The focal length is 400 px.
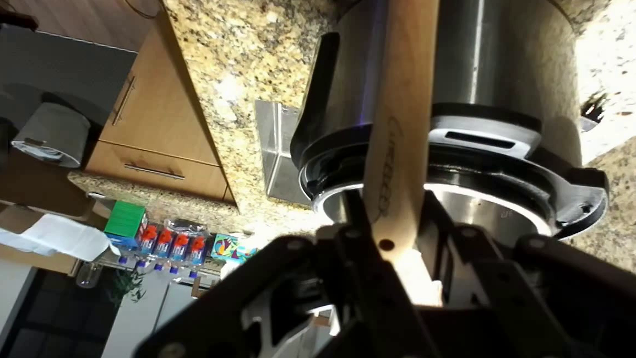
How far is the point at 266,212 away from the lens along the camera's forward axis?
1.208m

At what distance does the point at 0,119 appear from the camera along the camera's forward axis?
10.925 ft

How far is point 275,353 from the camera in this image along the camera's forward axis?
4.32 inches

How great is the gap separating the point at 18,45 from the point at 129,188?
5.223ft

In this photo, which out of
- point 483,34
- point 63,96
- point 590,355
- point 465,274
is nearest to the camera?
point 590,355

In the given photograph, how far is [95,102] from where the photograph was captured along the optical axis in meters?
2.711

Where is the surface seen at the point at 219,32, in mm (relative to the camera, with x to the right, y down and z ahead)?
(-121, -180, 498)

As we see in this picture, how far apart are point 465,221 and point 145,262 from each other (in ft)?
5.162

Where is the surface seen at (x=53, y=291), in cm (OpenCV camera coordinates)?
(-312.0, 132.1, 475.7)

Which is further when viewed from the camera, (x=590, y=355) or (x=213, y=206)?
(x=213, y=206)

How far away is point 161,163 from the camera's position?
1364mm

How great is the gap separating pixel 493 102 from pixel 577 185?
79 millimetres

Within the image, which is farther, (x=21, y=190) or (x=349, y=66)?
(x=21, y=190)

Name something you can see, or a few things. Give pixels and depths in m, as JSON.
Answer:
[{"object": "pale handle", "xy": [403, 107], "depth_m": 0.159}]

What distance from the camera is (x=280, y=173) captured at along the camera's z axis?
1138mm

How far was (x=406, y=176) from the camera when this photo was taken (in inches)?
6.16

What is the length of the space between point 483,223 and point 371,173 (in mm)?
272

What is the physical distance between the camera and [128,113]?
55.86 inches
